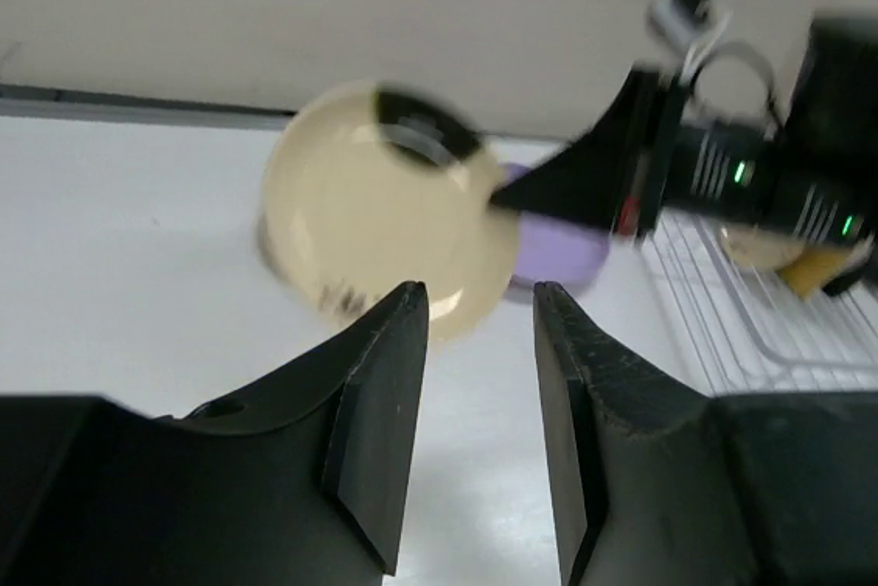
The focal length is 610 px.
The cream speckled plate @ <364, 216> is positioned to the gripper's left.
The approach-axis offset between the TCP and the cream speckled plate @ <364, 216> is 12.6 cm.
